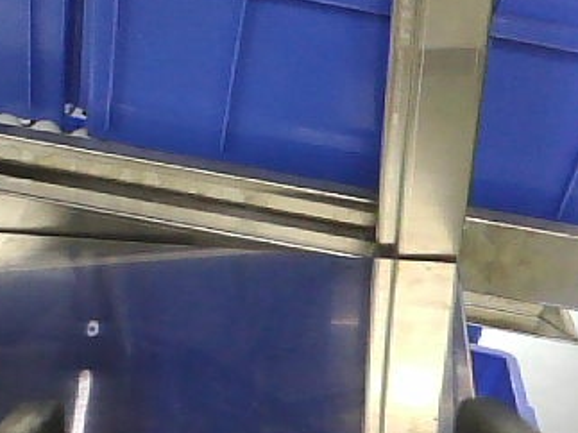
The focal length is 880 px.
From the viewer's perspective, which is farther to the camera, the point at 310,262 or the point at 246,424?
the point at 310,262

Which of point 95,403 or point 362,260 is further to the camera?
point 362,260

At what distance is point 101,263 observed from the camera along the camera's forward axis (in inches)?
26.26

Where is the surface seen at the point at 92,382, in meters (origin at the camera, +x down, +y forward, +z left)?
(0.102, 0.538, 0.121)

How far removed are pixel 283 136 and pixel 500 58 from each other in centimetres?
18.7

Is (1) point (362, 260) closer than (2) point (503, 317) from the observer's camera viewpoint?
Yes

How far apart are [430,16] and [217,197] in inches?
9.22

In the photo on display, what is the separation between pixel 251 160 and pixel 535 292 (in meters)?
0.266

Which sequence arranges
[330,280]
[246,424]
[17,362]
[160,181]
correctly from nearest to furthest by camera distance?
[246,424]
[17,362]
[330,280]
[160,181]

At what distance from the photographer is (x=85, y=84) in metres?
0.763

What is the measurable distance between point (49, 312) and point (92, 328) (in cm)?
3.8

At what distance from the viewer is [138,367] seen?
1.812 ft

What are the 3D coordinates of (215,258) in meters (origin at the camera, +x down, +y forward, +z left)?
(0.032, 0.677, 0.056)

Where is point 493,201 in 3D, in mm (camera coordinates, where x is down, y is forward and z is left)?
(-13, 765, -174)

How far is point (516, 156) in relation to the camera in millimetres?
746

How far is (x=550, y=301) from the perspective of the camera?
2.473 ft

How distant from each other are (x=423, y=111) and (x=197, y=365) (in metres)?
0.240

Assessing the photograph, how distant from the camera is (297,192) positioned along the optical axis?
72.6 centimetres

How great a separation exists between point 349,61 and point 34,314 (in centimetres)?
31.8

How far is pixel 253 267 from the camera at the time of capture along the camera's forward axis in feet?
2.191

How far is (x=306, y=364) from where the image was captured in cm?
55.9

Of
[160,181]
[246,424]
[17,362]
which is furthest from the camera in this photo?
[160,181]

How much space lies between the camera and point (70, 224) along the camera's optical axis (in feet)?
2.308
